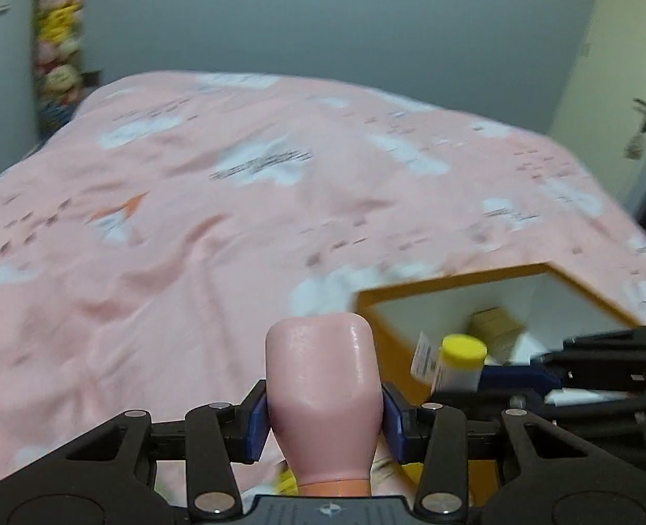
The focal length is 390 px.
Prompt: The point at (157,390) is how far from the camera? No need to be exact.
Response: 29 centimetres.

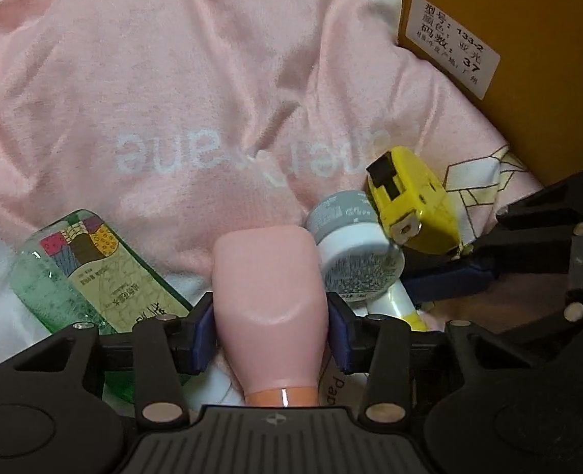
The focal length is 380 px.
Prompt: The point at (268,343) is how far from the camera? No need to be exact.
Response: 12 centimetres.

